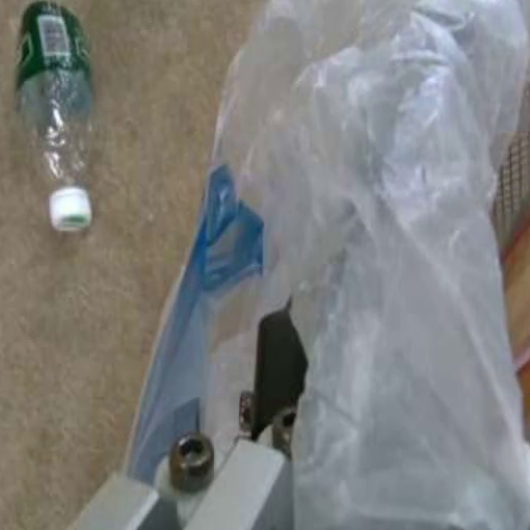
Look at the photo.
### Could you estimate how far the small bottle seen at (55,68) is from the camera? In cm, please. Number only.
40.1

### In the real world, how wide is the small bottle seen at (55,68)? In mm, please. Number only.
51

